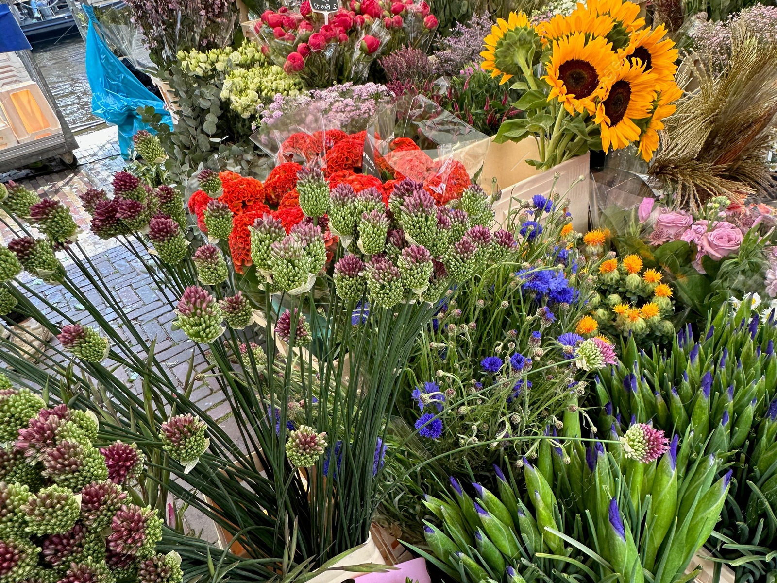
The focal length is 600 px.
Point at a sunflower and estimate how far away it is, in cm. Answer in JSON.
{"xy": [625, 107], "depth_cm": 112.7}
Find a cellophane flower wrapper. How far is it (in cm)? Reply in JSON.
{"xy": [424, 147], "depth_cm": 135.8}
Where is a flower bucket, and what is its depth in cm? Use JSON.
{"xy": [534, 180], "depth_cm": 128.2}
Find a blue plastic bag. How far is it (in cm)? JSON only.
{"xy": [117, 89], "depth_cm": 276.3}
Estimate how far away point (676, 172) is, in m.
1.320
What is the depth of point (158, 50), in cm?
173.7
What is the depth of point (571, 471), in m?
0.822
